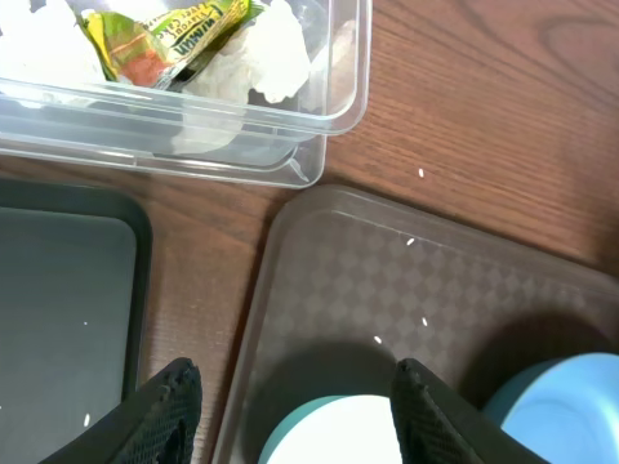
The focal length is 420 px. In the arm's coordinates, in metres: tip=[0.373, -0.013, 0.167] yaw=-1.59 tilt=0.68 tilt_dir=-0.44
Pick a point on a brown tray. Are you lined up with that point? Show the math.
Brown tray: pixel (388, 285)
Where the gripper would land, going straight down: (203, 326)
Gap right in the image ~ 0.126 m
Gap up in the image ~ 0.027 m
Image right, in the arm's axes = (cos(yaw), sin(yaw)) = (cos(-1.59), sin(-1.59)) = (-0.019, -1.000)
Image up, in the arm's axes = (-sin(yaw), cos(yaw)) = (1.000, -0.019)
Move = gap right * image right + gap up * image up = 0.126 * (-0.019, -1.000) + 0.027 * (1.000, -0.019) = (0.025, -0.127) m
New position = tip + move = (0.373, -0.013) + (0.025, -0.127) = (0.398, -0.140) m
Distance to move = sqrt(0.025**2 + (-0.127)**2) = 0.129 m
Lined up (within 0.02 m)? 0.129 >= 0.02, so no
